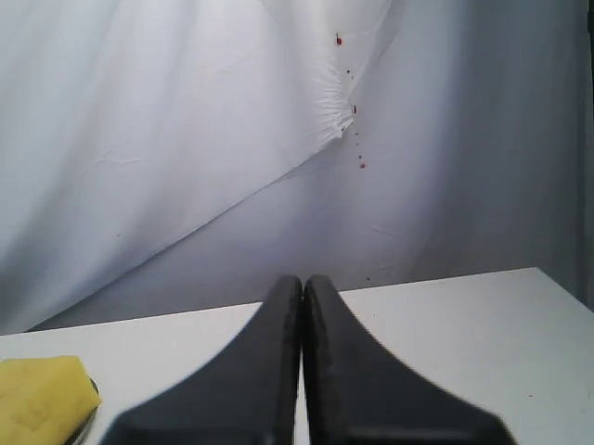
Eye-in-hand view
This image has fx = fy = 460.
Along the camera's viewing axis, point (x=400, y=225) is 904 mm out.
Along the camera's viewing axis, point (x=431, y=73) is 812 mm out.
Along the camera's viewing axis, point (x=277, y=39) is 765 mm out.
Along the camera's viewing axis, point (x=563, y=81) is 824 mm out.
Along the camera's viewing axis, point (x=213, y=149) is 821 mm out.
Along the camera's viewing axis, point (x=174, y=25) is 737 mm out.
